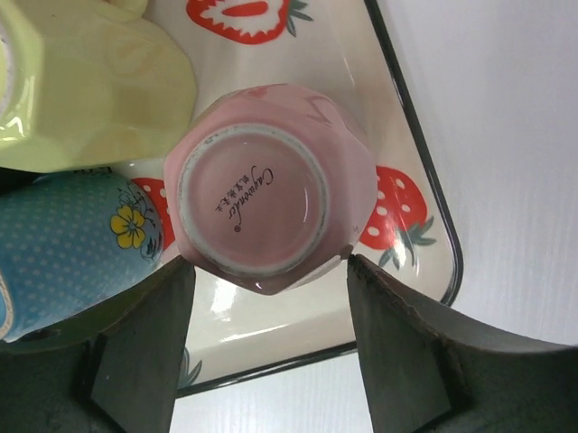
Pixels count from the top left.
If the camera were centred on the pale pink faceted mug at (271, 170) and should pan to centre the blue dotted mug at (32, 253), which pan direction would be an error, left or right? Right.
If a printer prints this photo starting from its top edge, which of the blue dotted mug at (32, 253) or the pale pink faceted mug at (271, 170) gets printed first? The pale pink faceted mug.
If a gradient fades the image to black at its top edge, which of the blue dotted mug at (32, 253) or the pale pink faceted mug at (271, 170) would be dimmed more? The pale pink faceted mug.
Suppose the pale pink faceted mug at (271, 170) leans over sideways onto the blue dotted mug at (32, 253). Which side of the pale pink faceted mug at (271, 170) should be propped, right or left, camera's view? Left.
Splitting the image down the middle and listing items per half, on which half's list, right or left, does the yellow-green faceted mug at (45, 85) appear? Left.
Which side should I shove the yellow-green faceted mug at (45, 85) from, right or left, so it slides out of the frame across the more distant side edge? Left.
